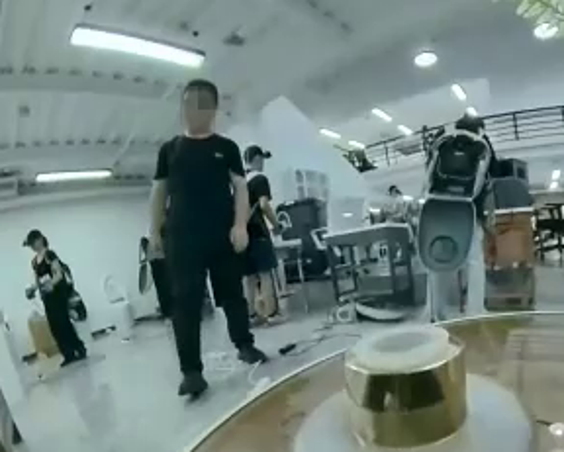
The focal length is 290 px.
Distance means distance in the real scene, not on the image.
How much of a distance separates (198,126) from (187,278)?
836mm

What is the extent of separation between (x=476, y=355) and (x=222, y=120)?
14.820ft

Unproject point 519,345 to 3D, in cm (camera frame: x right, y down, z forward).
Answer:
(32.0, 15.1, 29.1)

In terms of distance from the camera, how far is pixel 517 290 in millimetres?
1639

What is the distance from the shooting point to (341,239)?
2.672 metres

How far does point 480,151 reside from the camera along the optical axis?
137.6 cm

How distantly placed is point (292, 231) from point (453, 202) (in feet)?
7.737

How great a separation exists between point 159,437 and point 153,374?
101.8 centimetres

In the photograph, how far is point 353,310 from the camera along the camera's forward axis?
2236 mm

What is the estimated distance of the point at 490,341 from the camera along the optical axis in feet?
1.029

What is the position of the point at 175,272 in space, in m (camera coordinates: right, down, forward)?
(-0.586, 0.229, 1.701)

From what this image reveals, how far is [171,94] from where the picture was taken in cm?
372.9

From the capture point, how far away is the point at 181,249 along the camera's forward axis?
1705 mm

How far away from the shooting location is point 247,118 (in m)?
4.245

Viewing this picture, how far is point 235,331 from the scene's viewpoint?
1832 millimetres

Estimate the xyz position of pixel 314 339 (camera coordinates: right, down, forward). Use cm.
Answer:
(18.9, 76.6, 196.0)
